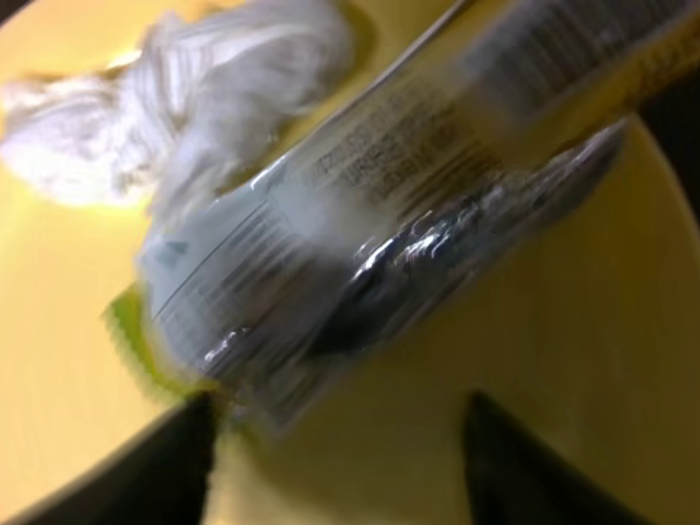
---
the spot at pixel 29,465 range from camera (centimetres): 11.5
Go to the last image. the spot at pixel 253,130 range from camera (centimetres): 9.0
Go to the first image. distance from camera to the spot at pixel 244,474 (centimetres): 10.7
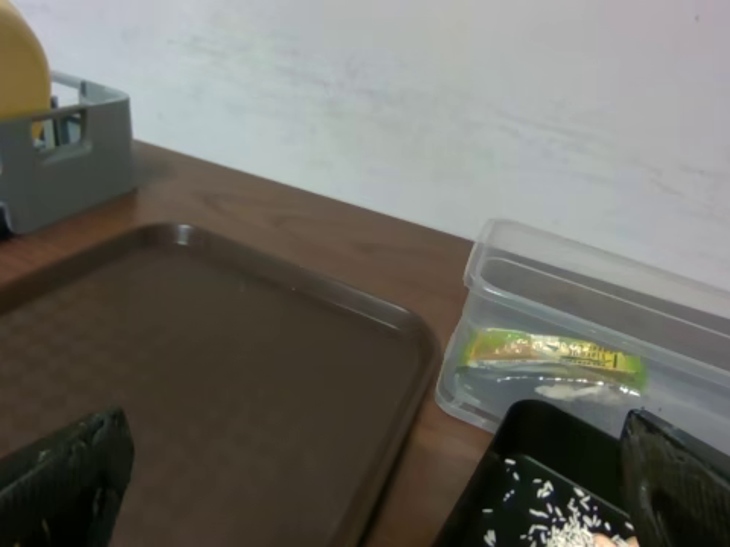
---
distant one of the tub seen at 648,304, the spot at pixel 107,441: tub seen at 648,304
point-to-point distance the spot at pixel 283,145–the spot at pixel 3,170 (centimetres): 30.5
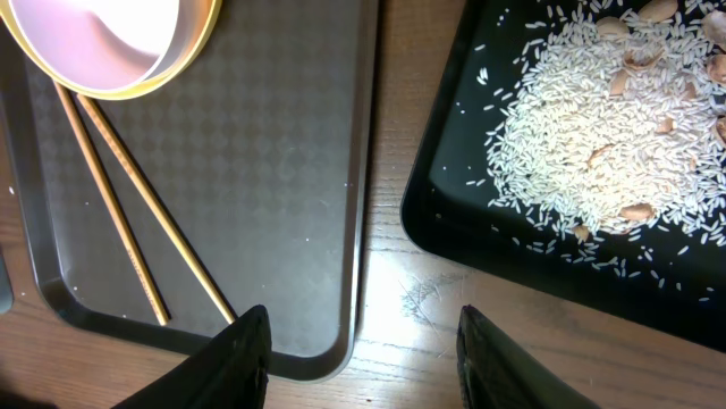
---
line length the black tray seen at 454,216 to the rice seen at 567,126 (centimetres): 8.6
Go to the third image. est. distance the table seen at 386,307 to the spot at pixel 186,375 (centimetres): 23.2
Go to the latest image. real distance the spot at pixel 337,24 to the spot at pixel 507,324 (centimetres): 23.5
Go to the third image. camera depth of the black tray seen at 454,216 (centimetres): 24.9
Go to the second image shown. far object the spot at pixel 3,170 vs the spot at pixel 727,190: spot at pixel 727,190
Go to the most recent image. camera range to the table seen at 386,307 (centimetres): 28.1
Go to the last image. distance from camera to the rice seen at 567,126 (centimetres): 21.5
